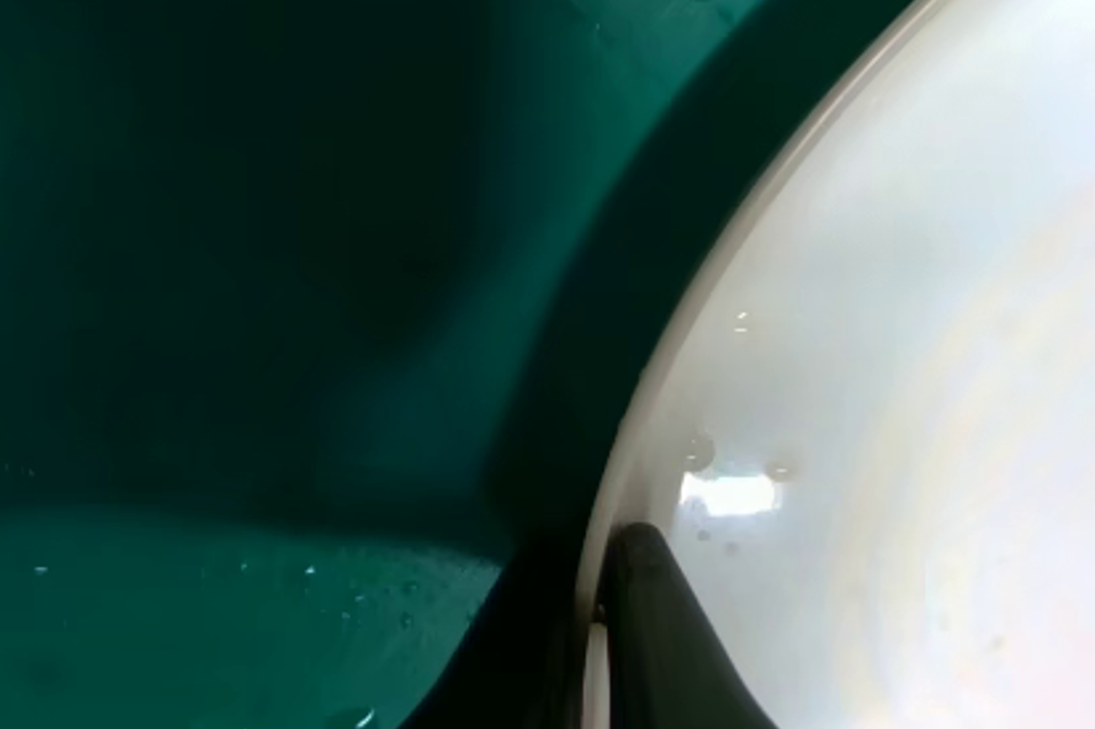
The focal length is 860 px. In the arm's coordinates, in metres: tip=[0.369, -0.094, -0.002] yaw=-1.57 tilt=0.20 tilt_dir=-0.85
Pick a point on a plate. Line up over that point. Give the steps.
Plate: pixel (1067, 314)
Where the gripper would land: (577, 542)
Error right in the image ≈ 0.055 m
Error up in the image ≈ 0.027 m
Image right, in the arm's axes = (cos(yaw), sin(yaw)) = (cos(-1.57), sin(-1.57)) = (0.001, -1.000)
Image up, in the arm's axes = (-sin(yaw), cos(yaw)) = (1.000, 0.001)
Move = error right × image right + error up × image up = 0.055 × (0.001, -1.000) + 0.027 × (1.000, 0.001) = (0.027, -0.055) m
New position = tip + move = (0.369, -0.094) + (0.027, -0.055) = (0.396, -0.149) m
Distance to move = √(0.027² + (-0.055)²) = 0.061 m
Lined up already (within 0.02 m)? 0.061 ≥ 0.02, so no
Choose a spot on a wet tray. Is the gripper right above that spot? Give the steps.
Wet tray: pixel (136, 181)
Where the gripper would land: (577, 542)
Error right in the image ≈ -0.042 m
Error up in the image ≈ 0.043 m
Image right, in the arm's axes = (cos(yaw), sin(yaw)) = (cos(-1.57), sin(-1.57)) = (0.001, -1.000)
Image up, in the arm's axes = (-sin(yaw), cos(yaw)) = (1.000, 0.001)
Move = error right × image right + error up × image up = -0.042 × (0.001, -1.000) + 0.043 × (1.000, 0.001) = (0.043, 0.042) m
New position = tip + move = (0.369, -0.094) + (0.043, 0.042) = (0.412, -0.052) m
Distance to move = √(0.043² + 0.042²) = 0.060 m
Lined up (within 0.02 m)? 0.060 ≥ 0.02, so no
